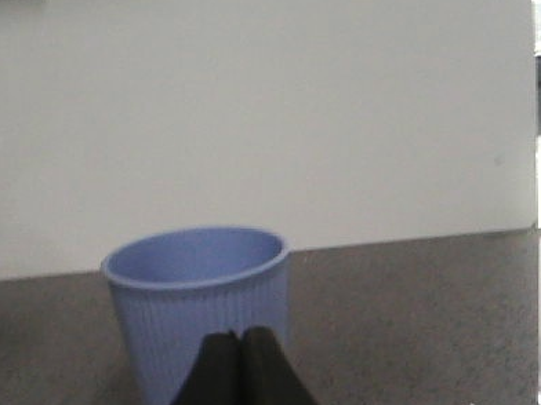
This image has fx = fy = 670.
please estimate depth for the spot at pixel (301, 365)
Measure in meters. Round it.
0.41 meters.

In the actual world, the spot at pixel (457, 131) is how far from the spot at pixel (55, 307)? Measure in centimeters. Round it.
38 centimeters.

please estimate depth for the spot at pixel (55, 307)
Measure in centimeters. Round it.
52 centimeters.

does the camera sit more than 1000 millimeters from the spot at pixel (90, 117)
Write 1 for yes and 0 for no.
0

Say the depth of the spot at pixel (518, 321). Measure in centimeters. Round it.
45 centimeters.

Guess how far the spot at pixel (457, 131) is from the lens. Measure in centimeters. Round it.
62 centimeters.

